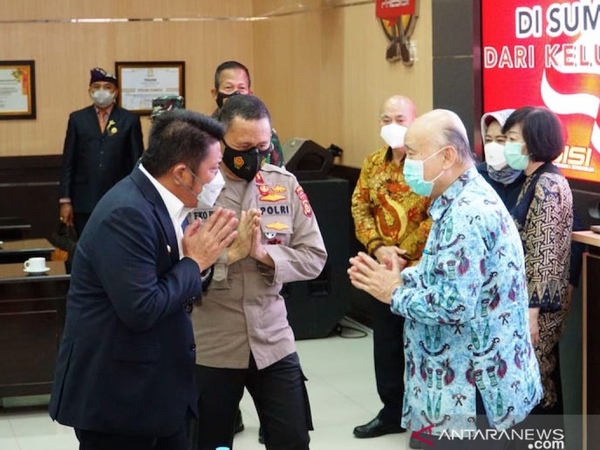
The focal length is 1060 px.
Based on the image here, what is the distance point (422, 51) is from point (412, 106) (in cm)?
145

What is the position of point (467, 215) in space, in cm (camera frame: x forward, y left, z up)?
(293, -46, 3)

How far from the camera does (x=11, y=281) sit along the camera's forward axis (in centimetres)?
561

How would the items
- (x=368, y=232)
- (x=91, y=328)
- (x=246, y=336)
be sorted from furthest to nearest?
(x=368, y=232) > (x=246, y=336) > (x=91, y=328)

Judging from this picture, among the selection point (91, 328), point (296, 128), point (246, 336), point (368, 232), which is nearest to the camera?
point (91, 328)

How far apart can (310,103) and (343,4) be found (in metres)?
1.14

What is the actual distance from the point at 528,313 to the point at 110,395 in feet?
4.00

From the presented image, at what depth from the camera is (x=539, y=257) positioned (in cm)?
402

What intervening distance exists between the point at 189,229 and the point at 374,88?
4488 millimetres

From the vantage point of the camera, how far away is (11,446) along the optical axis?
17.0 feet

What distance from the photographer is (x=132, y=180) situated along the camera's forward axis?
9.58 ft

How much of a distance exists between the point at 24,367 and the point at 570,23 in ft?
10.7

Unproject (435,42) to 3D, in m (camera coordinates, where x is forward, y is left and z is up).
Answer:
(5.99, -0.77, 1.03)

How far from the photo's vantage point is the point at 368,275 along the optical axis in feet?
10.4

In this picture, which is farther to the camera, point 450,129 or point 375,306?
point 375,306

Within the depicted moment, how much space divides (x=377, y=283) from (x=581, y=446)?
1940 mm

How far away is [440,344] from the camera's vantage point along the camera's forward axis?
3021 millimetres

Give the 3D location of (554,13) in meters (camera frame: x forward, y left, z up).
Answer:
(4.84, -1.16, 0.96)

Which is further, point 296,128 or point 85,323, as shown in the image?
point 296,128

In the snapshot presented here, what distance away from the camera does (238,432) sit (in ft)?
17.4

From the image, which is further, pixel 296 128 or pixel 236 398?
pixel 296 128

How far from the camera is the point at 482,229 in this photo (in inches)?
115

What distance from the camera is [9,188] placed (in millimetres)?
9696
